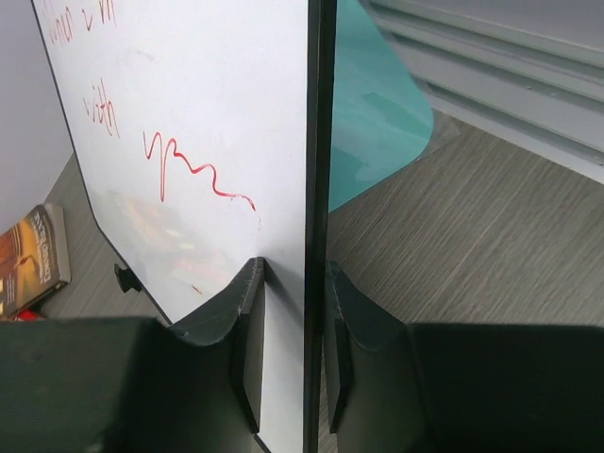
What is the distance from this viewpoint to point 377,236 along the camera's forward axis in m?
0.275

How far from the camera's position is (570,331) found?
0.115ft

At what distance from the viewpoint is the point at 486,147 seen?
249 millimetres

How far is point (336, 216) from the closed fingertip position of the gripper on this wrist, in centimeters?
15.2

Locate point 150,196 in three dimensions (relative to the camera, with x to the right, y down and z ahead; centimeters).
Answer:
(-10.0, -1.9, 24.1)

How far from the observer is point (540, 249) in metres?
0.219

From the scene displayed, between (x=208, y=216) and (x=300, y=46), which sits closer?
(x=300, y=46)

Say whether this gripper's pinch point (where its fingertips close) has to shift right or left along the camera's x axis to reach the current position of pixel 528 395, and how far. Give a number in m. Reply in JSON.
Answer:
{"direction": "right", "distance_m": 0.022}

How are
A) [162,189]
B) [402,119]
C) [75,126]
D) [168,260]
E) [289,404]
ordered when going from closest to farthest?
1. [289,404]
2. [162,189]
3. [168,260]
4. [402,119]
5. [75,126]

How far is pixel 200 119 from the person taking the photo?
15.2 cm

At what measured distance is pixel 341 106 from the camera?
32.2 cm

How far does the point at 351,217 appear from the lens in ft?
0.950

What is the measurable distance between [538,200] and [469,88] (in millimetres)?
113

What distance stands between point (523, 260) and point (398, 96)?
0.510ft

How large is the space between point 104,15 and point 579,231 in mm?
300

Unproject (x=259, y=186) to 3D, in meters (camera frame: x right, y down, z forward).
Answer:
(-0.016, -0.014, 0.131)

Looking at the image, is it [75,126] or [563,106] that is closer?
[563,106]

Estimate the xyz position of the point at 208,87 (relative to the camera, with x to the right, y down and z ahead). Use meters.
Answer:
(-0.036, -0.053, 0.140)

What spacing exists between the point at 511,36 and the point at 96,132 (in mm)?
342

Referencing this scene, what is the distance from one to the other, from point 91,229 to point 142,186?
292mm

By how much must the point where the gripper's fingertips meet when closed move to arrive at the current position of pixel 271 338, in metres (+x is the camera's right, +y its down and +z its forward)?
(-0.011, 0.029, 0.006)

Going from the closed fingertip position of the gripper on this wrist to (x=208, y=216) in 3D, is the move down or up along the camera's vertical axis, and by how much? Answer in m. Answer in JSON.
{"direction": "up", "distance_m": 0.022}

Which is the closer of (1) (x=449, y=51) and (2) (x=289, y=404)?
(2) (x=289, y=404)

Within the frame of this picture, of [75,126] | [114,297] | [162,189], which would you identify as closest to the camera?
[162,189]

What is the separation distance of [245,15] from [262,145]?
0.039m

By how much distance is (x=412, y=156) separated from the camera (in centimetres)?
27.5

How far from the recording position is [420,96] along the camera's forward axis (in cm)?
28.8
